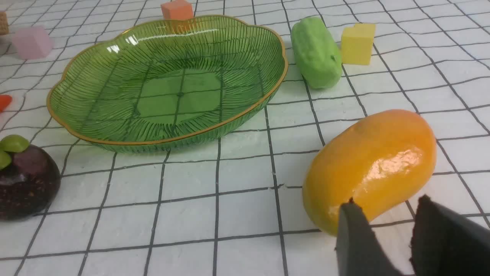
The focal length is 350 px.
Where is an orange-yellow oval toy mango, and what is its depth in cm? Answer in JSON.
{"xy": [373, 166], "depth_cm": 22.2}
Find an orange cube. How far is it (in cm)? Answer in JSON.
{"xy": [174, 12], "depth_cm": 49.7}
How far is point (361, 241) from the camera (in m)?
0.088
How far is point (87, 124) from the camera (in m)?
0.366
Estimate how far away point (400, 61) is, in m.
0.408
